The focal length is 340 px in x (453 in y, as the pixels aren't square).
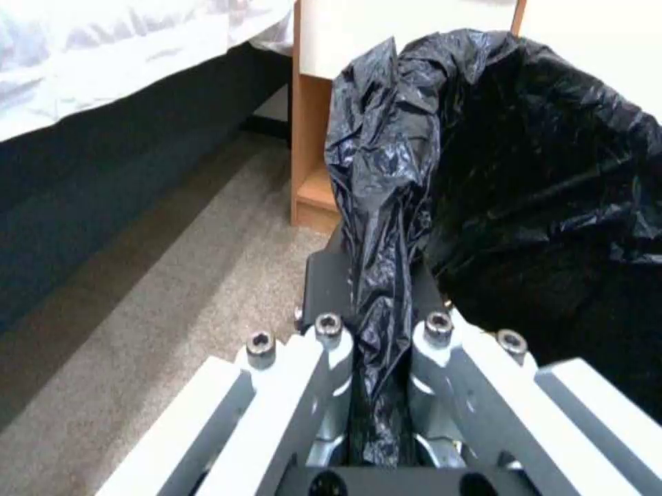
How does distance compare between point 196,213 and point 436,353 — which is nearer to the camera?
point 436,353

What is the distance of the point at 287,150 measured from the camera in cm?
108.6

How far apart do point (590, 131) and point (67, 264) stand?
1.572 ft

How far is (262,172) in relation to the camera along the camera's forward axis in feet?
3.210

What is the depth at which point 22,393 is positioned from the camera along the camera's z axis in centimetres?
49.3

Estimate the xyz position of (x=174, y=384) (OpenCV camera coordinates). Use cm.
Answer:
(-24.5, 16.2, 52.5)

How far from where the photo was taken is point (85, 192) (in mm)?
382

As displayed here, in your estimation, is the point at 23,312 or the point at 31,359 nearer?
the point at 23,312

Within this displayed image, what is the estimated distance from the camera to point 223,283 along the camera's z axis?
677mm

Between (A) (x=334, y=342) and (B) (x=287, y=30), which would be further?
(B) (x=287, y=30)

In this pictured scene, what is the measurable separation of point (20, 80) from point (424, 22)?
0.540 m

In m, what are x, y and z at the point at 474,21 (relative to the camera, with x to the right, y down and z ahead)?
(0.239, -0.280, 0.550)

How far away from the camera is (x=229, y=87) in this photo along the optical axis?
0.626 metres

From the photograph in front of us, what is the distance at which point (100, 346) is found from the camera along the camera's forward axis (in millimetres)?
557

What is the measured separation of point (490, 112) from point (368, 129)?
0.075 metres

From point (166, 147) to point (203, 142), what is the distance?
0.312 feet

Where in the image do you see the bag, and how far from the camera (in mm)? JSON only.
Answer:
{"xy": [386, 207], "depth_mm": 102}

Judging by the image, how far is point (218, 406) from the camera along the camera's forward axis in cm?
7.6
